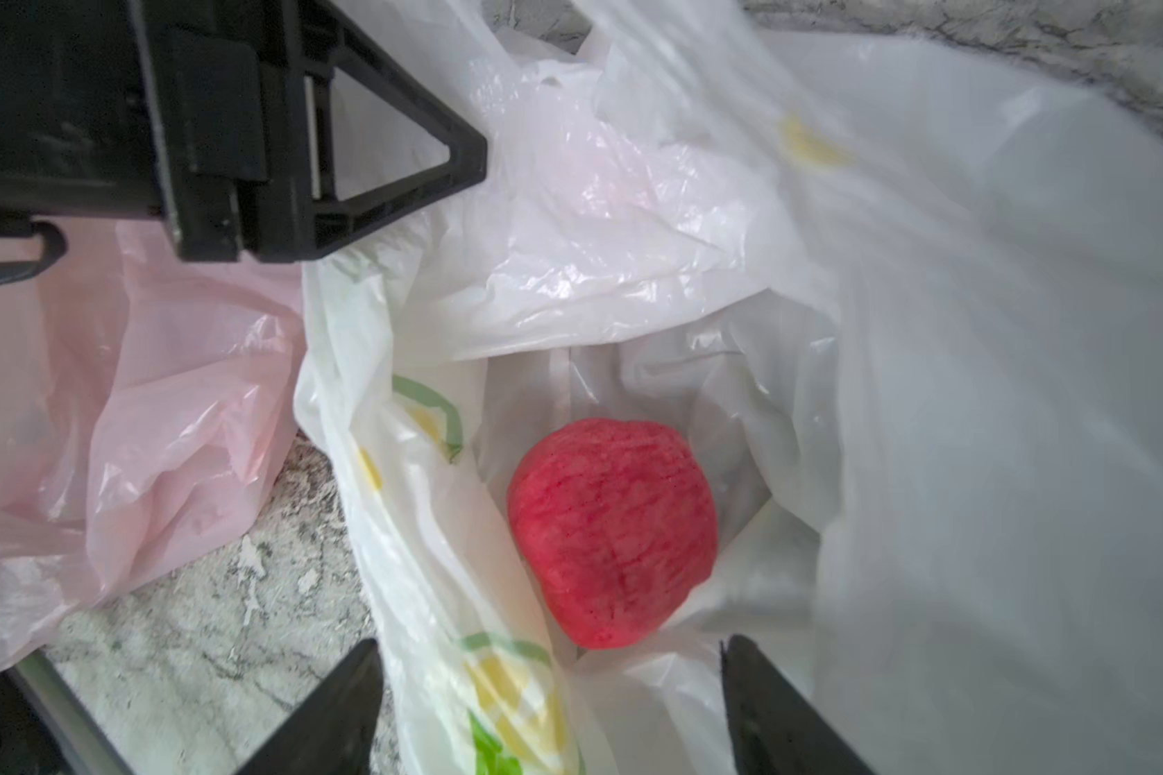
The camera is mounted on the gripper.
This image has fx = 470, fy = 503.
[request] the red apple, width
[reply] 6.5 cm
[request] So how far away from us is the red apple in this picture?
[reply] 14.8 cm
